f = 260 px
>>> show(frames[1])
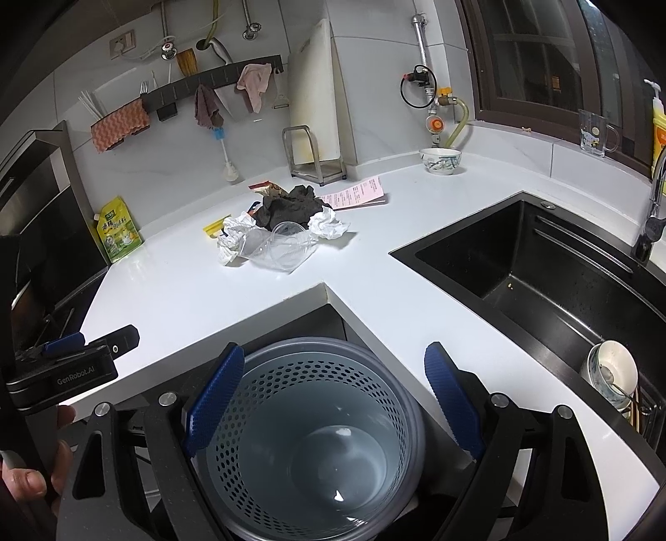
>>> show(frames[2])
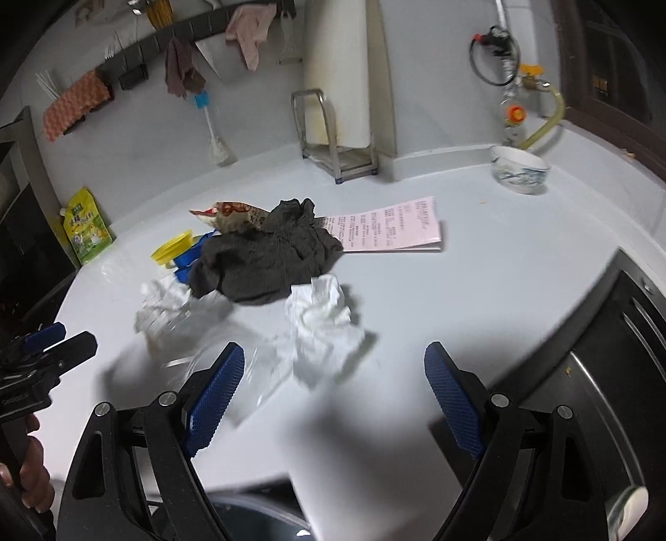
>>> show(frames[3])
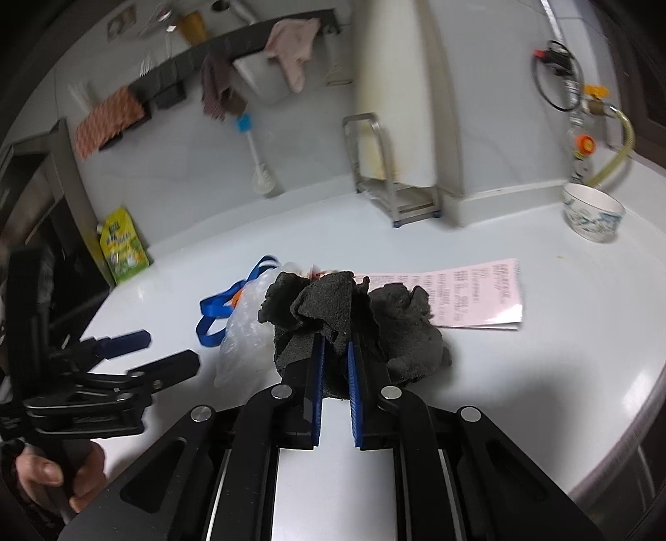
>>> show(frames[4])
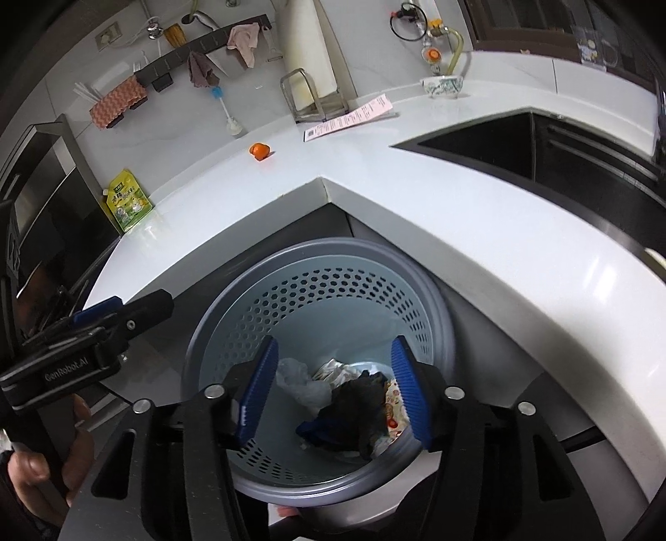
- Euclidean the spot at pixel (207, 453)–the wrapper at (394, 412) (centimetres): 29.8
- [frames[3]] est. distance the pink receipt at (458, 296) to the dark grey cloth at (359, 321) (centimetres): 11.6
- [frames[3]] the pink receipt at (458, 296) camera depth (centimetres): 19.9
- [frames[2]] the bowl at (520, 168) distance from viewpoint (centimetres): 29.4
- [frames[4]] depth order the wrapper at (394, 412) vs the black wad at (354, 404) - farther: black wad
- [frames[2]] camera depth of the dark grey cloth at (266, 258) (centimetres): 21.2
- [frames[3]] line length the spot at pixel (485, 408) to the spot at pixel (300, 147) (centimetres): 52.9
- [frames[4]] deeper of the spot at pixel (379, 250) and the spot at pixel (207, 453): spot at pixel (379, 250)
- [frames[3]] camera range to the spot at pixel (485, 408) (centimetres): 13.6
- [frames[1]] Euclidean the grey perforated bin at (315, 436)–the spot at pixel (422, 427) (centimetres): 29.0
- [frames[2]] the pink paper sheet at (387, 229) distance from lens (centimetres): 26.8
